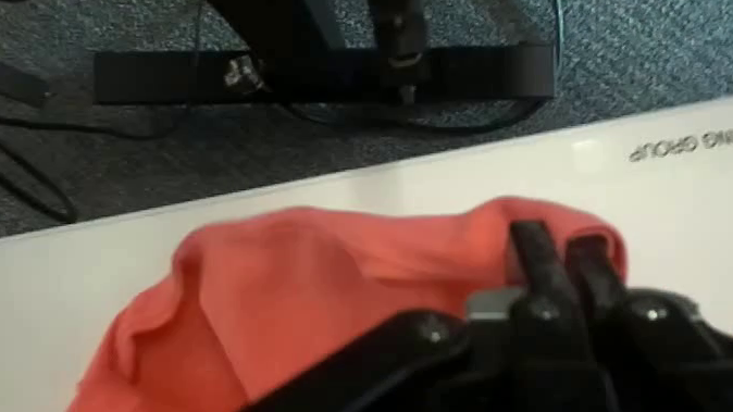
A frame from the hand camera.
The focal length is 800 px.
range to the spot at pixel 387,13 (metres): 0.269
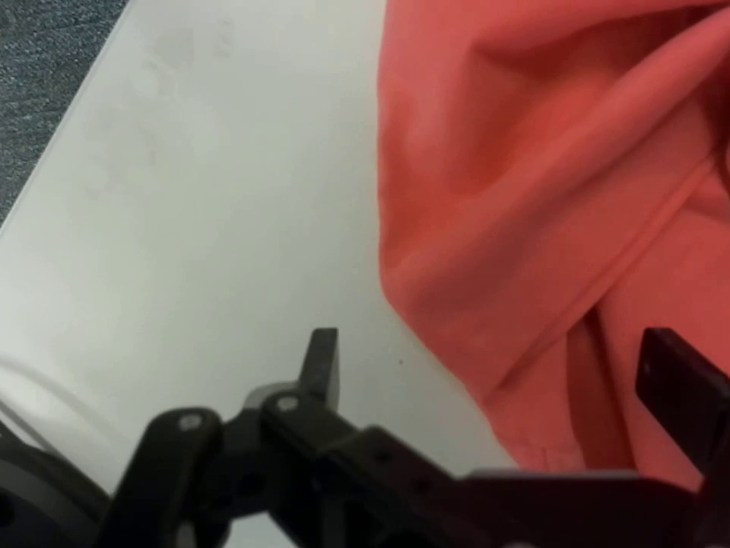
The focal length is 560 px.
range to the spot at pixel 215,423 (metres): 0.109
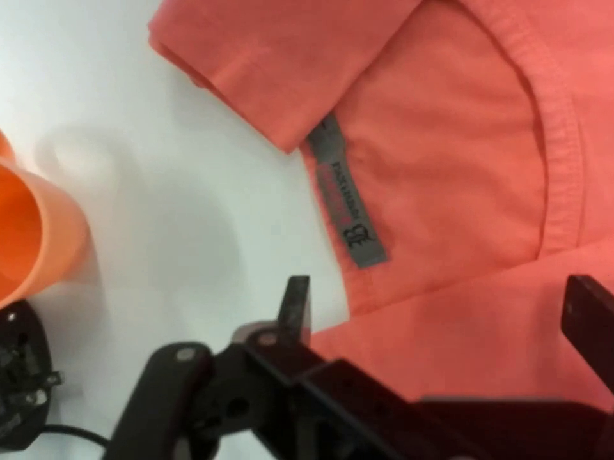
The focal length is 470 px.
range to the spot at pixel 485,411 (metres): 0.090
